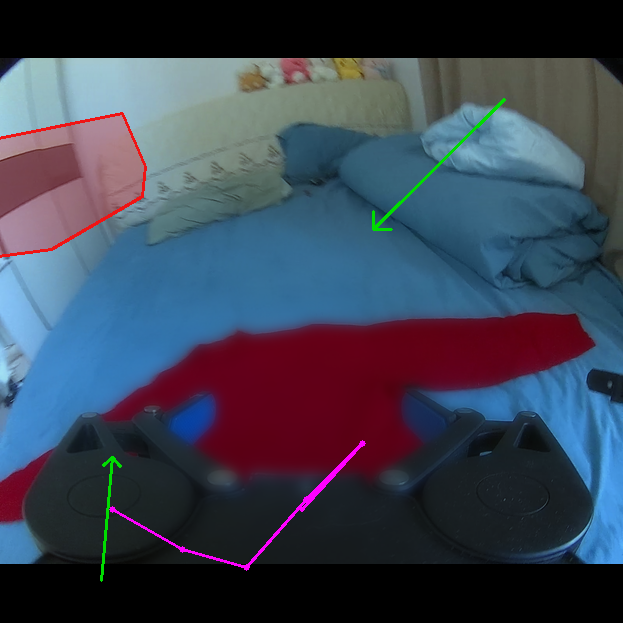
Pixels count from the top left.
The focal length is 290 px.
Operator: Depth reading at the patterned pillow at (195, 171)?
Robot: 1.299 m
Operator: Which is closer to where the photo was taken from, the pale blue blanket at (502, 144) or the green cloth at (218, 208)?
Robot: The pale blue blanket
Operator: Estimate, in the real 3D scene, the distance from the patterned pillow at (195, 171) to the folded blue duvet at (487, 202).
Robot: 1.409 m
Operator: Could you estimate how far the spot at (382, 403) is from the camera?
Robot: 0.351 m
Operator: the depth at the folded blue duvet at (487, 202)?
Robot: 0.454 m
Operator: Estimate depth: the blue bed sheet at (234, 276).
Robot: 0.689 m
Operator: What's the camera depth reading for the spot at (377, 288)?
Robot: 0.545 m
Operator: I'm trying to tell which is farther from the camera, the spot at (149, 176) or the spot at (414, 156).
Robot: The spot at (149, 176)
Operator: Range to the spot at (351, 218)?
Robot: 0.846 m
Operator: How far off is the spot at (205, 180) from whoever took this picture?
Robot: 1.331 m
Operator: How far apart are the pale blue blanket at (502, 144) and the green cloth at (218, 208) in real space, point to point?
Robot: 1.023 m
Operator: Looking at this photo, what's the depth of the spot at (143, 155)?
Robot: 1.199 m
